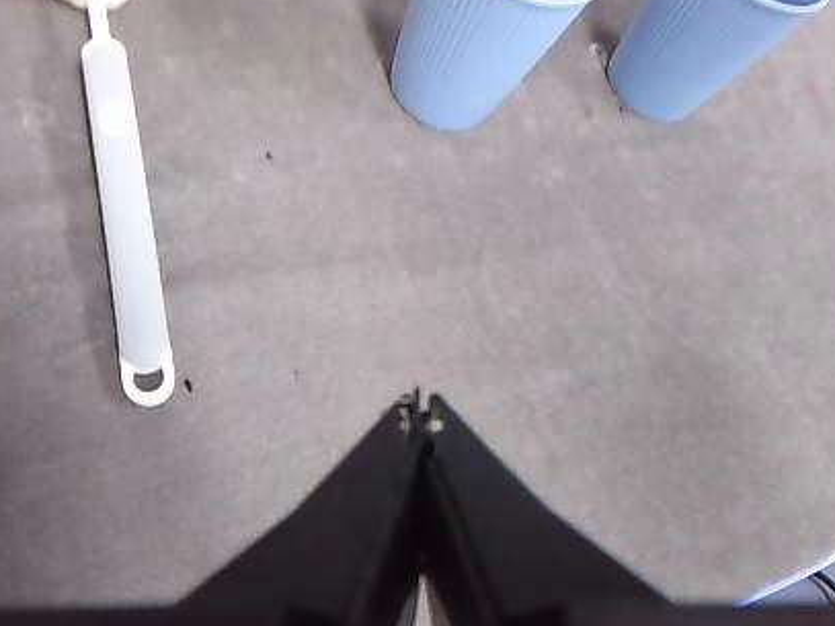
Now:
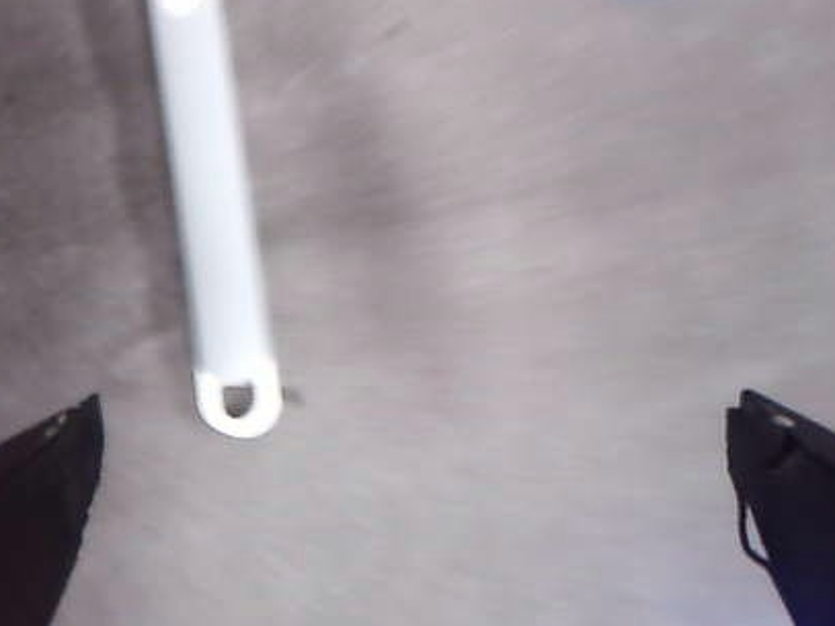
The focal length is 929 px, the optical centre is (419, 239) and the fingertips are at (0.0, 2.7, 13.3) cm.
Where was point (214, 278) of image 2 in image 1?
[133, 302]
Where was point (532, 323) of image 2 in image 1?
[370, 339]
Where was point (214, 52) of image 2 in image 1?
[137, 158]
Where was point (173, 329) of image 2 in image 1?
[102, 338]
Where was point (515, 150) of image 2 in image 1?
[358, 228]
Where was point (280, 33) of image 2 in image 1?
[184, 158]
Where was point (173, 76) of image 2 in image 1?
[108, 174]
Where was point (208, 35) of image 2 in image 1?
[133, 148]
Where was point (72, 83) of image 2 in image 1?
[39, 187]
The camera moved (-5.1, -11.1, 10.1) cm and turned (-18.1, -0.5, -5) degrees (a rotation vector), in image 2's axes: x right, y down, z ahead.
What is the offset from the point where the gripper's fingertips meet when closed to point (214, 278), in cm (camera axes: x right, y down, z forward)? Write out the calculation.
Same point in image 1: (133, 302)
Lens distortion: small
Without the rotation = (133, 302) rotated by (18.1, 0.5, 5) degrees = (141, -22)
Disparity in y = -22 - 278 = -300 px
Pixels from centre = -22 - 239 = -261 px
Depth = (focal length * move down - pixels from centre * move ahead) / disparity = (929 * (-11.1) - (-261) * 10.1) / (-300) = (-10311.9 - (-2636.1)) / (-300) = -7675.8 / (-300) = 25.6 cm
Right of the camera = (x - centre x) * depth / focal length = (214 - 419) * 25.6 / 929 = -5.6 cm
Down from the camera = (y - centre y) * depth / focal length = (278 - 239) * 25.6 / 929 = 1.1 cm
Offset = (right, down, depth) - fingertips = (-5.6, 1.1, 25.6) - (0.0, 2.7, 13.3) = (-5.6, -1.6, 12.3) cm
Is that point where the fingertips would close? no
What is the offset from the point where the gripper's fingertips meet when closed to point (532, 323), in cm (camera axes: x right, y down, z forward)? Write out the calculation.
Same point in image 1: (370, 339)
Lens distortion: small
Without the rotation = (370, 339) rotated by (18.1, 0.5, 5) degrees = (382, 38)
Disparity in y = 38 - 323 = -285 px
Pixels from centre = 38 - 239 = -201 px
Depth = (focal length * move down - pixels from centre * move ahead) / disparity = (929 * (-11.1) - (-201) * 10.1) / (-285) = (-10311.9 - (-2030.1)) / (-285) = -8281.8 / (-285) = 29.1 cm
Right of the camera = (x - centre x) * depth / focal length = (532 - 419) * 29.1 / 929 = 3.5 cm
Down from the camera = (y - centre y) * depth / focal length = (323 - 239) * 29.1 / 929 = 2.6 cm
Offset = (right, down, depth) - fingertips = (3.5, 2.6, 29.1) - (0.0, 2.7, 13.3) = (3.5, -0.1, 15.8) cm
Is that point where the fingertips would close? no
